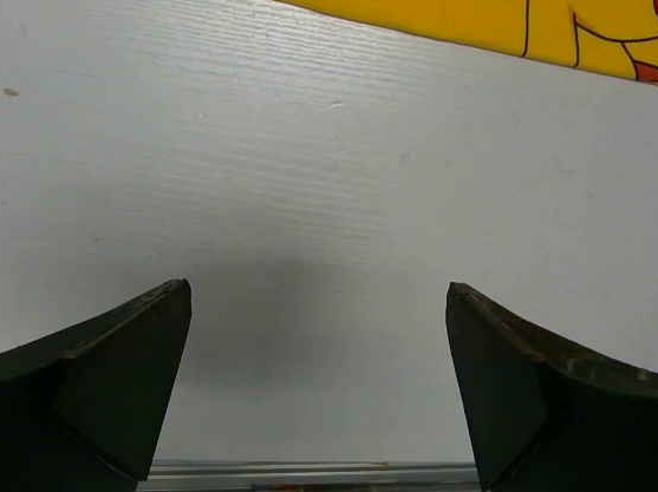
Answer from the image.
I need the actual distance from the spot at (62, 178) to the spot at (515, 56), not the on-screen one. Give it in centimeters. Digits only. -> 25.0
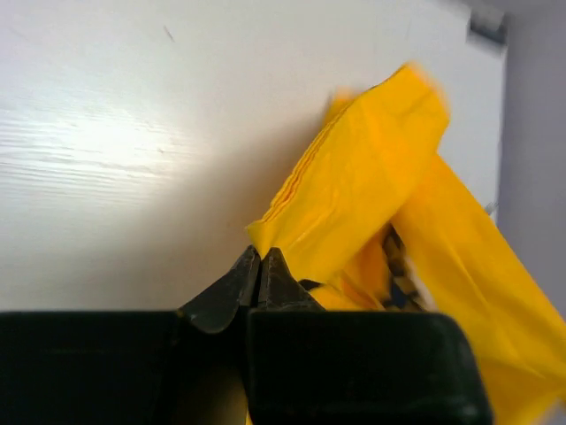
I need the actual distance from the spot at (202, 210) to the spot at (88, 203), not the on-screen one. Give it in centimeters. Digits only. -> 10.6
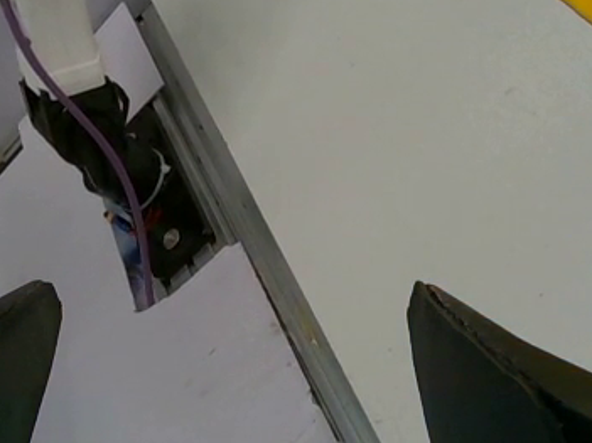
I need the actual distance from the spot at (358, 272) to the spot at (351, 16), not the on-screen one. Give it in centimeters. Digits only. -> 23.5
